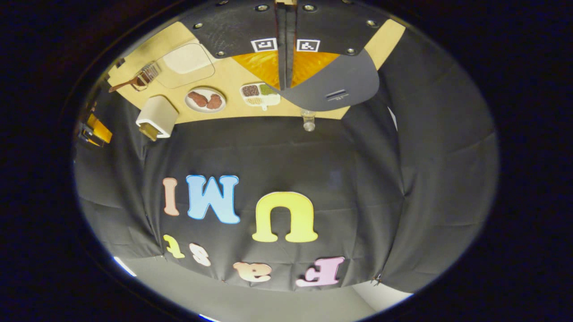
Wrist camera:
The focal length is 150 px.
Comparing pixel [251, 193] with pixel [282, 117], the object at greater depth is pixel [282, 117].
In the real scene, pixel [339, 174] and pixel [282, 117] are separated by 50.0 centimeters, point to point.
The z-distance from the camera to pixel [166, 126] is 54.7 centimeters.
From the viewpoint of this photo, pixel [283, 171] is 75.1 centimeters away.
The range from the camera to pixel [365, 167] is 71.1 centimeters.
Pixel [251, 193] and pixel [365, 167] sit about 65.7 centimeters from each other.
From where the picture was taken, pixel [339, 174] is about 72.3 centimeters away.
